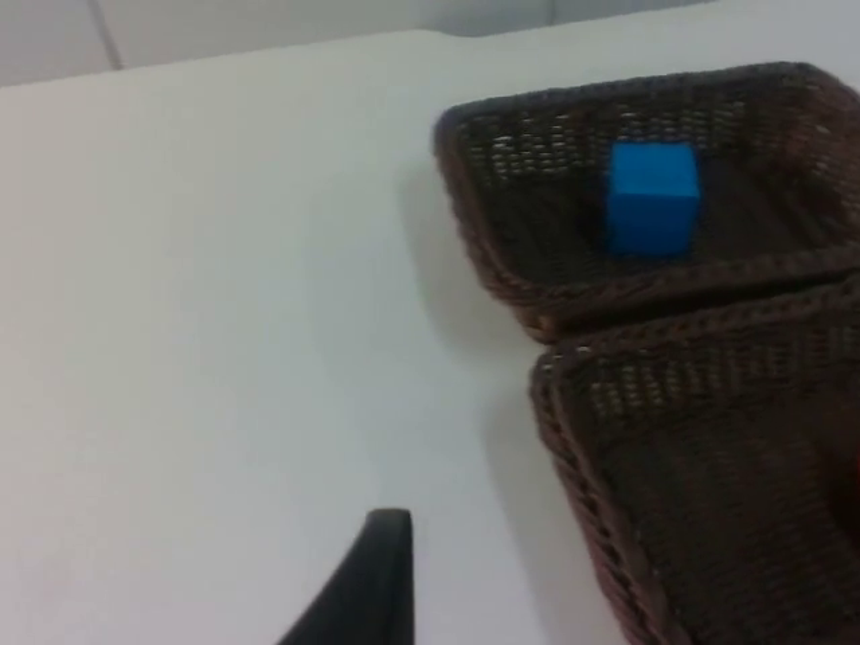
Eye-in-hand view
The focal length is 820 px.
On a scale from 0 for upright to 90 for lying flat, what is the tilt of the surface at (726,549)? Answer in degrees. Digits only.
90

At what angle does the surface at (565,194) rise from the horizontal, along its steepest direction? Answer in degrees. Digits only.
2

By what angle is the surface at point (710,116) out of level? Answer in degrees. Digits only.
70

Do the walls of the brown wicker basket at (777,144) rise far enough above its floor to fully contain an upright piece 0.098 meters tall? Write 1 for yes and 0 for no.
0

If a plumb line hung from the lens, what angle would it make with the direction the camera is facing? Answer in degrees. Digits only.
42

